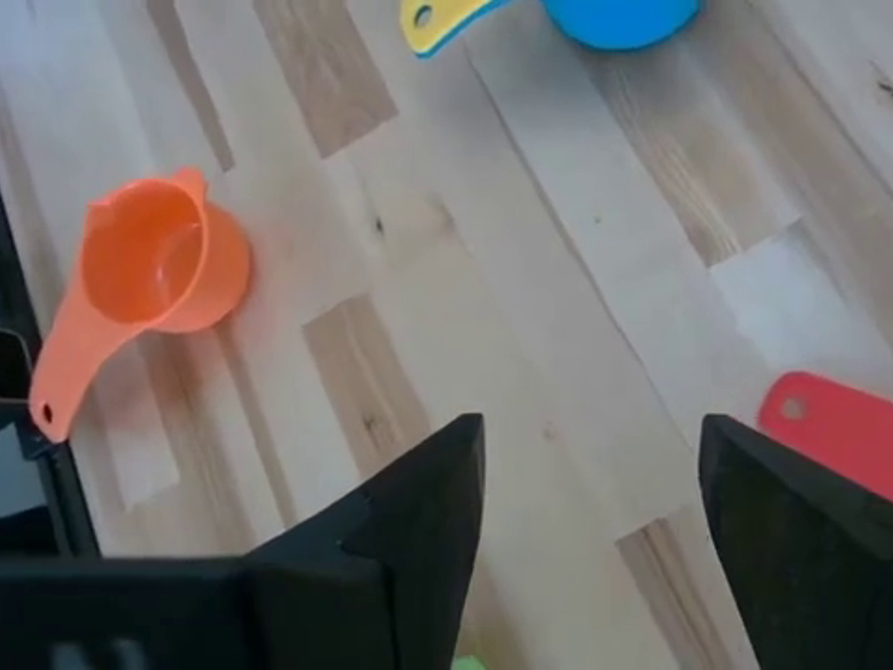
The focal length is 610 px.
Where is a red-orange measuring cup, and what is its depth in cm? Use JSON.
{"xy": [160, 276], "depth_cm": 30.5}
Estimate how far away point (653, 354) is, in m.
0.25
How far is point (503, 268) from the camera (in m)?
0.28
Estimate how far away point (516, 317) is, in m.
0.27
